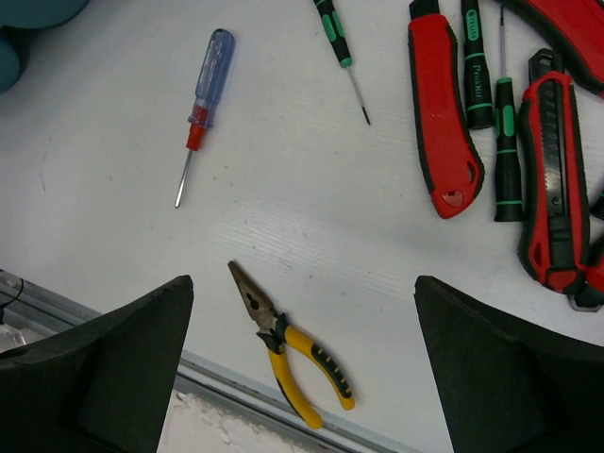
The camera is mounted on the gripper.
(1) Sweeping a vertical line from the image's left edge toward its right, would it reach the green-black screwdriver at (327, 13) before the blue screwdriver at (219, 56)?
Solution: No.
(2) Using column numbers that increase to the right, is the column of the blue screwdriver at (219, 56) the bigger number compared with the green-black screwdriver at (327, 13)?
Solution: No.
